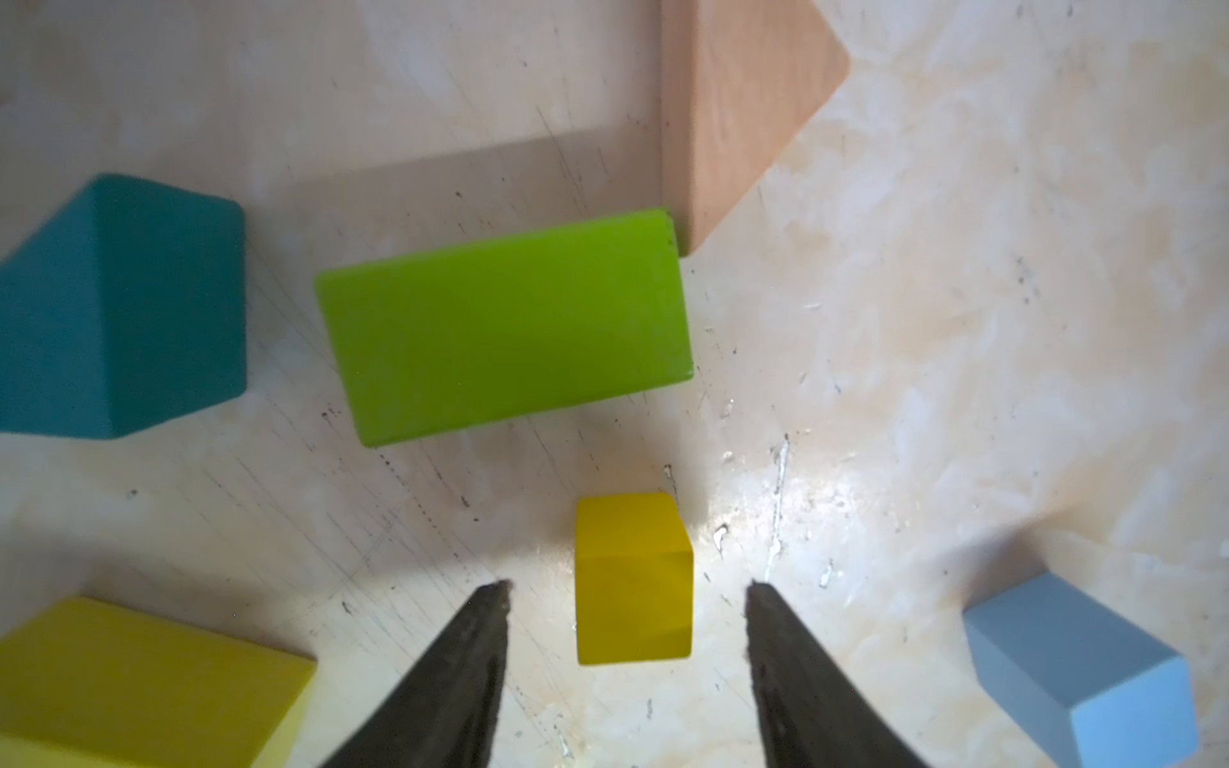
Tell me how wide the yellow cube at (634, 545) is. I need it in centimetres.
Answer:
2.5 cm
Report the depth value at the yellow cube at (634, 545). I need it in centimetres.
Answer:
9.4 cm
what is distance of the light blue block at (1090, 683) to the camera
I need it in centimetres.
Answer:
10.5 cm
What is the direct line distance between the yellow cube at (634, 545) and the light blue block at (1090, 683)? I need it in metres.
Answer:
0.119 m
